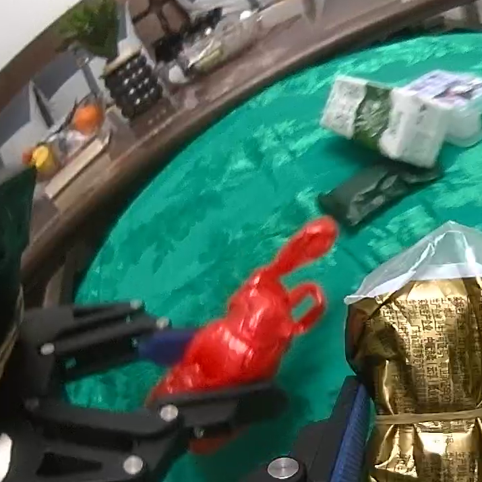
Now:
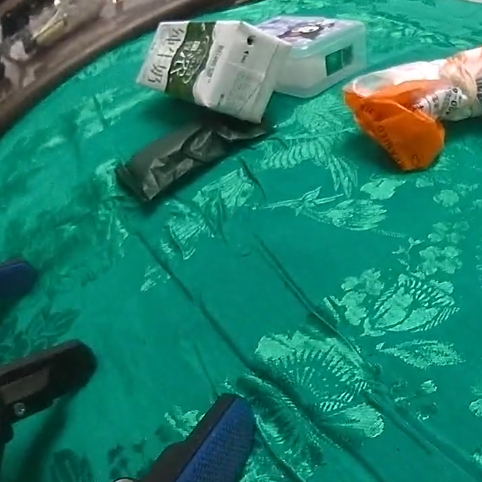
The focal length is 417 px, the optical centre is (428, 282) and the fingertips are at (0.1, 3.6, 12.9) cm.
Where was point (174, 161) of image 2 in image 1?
[370, 197]
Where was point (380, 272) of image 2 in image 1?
out of view
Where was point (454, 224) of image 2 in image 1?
out of view
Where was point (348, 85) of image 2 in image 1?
out of view
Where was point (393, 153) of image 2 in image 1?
out of view
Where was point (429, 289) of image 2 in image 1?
out of view
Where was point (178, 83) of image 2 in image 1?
[364, 135]
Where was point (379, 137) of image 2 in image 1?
out of view
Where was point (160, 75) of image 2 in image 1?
[345, 124]
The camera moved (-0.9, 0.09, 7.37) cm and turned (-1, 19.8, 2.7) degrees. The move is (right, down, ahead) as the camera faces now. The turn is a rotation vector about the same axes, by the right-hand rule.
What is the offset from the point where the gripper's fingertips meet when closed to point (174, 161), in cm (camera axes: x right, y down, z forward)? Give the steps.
Match in image 1: (370, 197)
Lens distortion: too large to triangulate
Depth by eye ~ 16.6 cm
Right of the camera ~ -12.1 cm
Down from the camera ~ -5.8 cm
Offset = (right, down, depth) - fingertips = (-12.1, -5.8, 16.6) - (0.1, 3.6, 12.9) = (-12.2, -9.4, 3.7) cm
Would the fingertips close on that exact spot? no
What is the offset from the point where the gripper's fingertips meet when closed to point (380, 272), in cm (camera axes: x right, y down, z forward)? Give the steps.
Match in image 1: out of view, so can't triangulate
Depth by eye ~ 14.0 cm
Right of the camera = (x - centre x) * depth / focal length = (380 - 428) * 14.0 / 417 = -1.6 cm
Down from the camera = (y - centre y) * depth / focal length = (272 - 282) * 14.0 / 417 = -0.3 cm
Offset = (right, down, depth) - fingertips = (-1.6, -0.3, 14.0) - (0.1, 3.6, 12.9) = (-1.7, -3.9, 1.1) cm
Would the fingertips close on that exact spot? no
